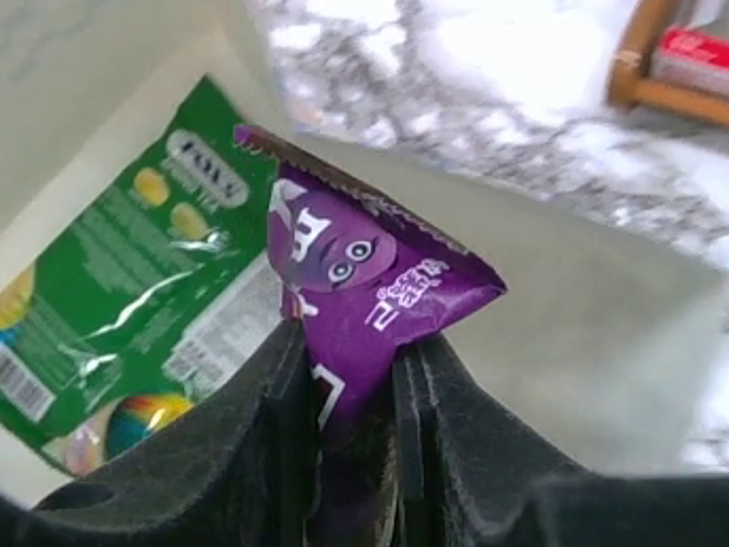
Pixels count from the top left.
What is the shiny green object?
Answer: It is a Fox's candy packet.
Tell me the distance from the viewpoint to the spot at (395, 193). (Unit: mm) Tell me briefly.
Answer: Close to 418 mm.
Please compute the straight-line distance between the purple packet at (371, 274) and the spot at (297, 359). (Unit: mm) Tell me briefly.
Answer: 18 mm or so.
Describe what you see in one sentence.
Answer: Dark gripper fingers hold a purple packet with a cartoon face over a pale, open container that has a green Fox's packet in it, on a marbled grey and white surface.
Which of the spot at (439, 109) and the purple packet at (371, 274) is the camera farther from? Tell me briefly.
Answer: The spot at (439, 109) is more distant.
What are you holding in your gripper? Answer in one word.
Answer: Packet
